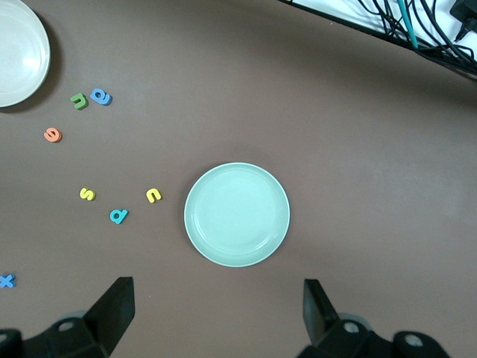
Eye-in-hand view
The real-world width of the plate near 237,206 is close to 20 centimetres.
